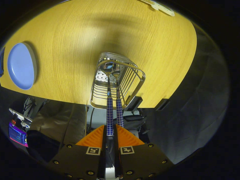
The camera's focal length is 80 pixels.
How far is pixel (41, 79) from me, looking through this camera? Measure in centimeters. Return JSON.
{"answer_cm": 17.4}
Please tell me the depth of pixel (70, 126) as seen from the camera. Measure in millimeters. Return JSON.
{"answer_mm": 321}
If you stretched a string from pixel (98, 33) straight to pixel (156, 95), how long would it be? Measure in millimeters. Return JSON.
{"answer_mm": 299}
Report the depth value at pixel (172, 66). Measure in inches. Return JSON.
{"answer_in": 8.3}
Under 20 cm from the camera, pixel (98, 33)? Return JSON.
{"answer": true}
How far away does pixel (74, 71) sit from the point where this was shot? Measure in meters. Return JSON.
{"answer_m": 0.180}
